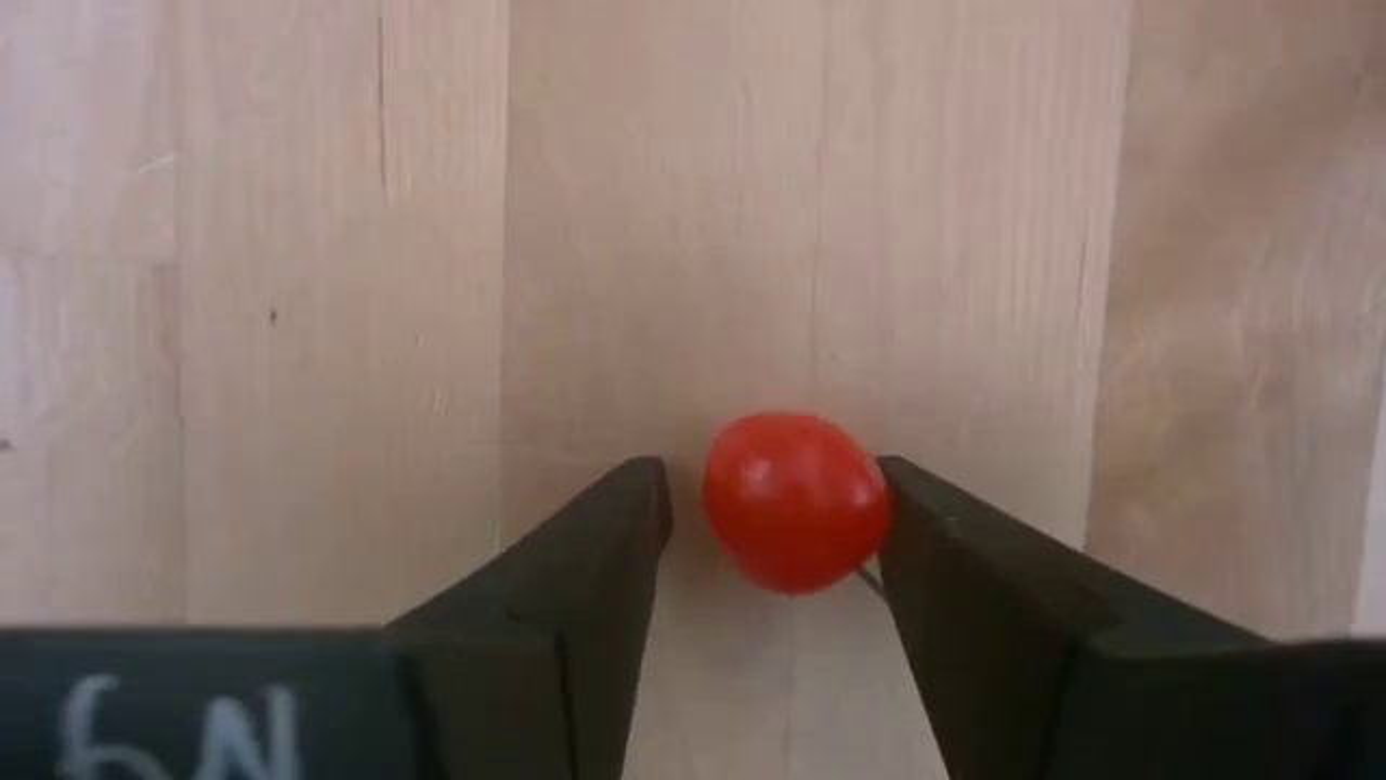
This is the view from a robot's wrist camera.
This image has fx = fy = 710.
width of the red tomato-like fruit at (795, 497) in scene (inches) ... 0.9
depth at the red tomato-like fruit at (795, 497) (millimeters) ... 91
